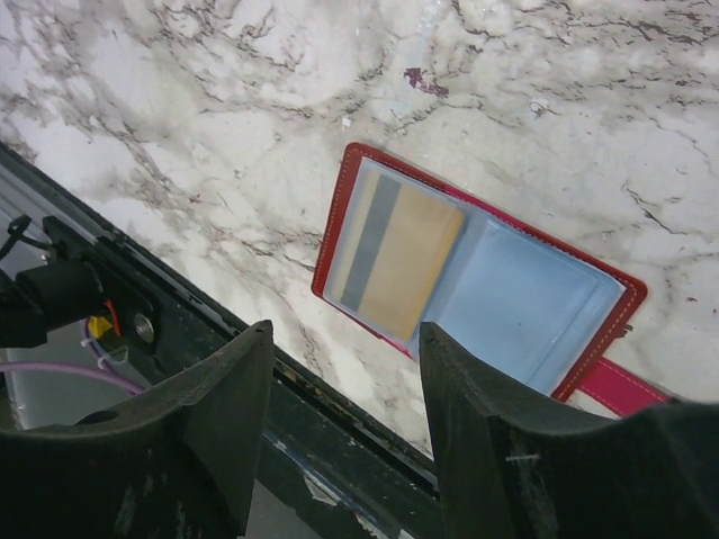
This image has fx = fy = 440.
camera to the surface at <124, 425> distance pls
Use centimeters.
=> 6.5 centimeters or so.
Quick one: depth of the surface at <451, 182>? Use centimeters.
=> Close to 22.1 centimeters.
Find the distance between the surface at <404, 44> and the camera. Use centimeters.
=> 21.2 centimeters.
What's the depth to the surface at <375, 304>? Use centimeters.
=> Around 26.0 centimeters.
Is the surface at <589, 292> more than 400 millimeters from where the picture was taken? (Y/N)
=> N
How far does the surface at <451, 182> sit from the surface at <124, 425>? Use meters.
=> About 0.188 meters, straight-line.
